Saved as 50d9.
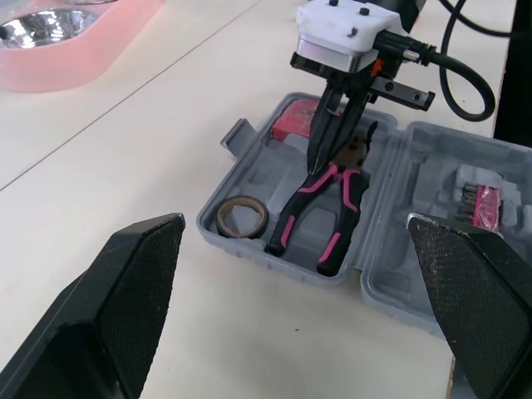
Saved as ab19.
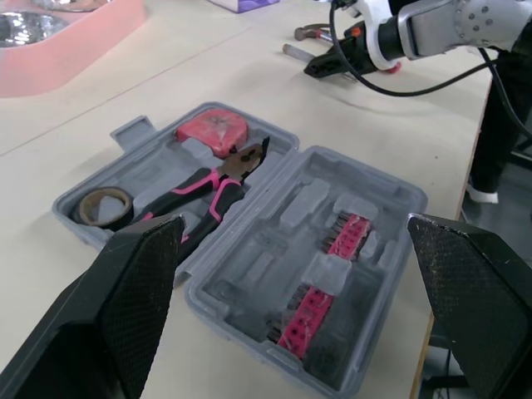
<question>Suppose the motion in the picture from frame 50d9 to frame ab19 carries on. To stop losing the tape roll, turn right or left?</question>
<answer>Left.</answer>
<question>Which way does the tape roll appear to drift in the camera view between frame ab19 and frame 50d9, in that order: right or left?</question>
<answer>Right.</answer>
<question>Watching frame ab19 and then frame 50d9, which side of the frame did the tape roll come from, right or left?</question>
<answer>Left.</answer>
